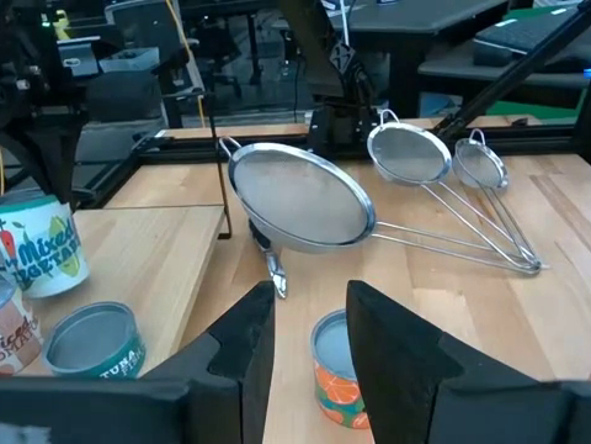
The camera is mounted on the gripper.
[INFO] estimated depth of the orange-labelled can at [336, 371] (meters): 0.27
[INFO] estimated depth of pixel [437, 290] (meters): 0.40
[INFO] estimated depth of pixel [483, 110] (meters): 0.61
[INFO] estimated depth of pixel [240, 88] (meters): 3.45
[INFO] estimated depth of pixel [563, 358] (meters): 0.33
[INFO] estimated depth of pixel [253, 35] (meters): 3.37
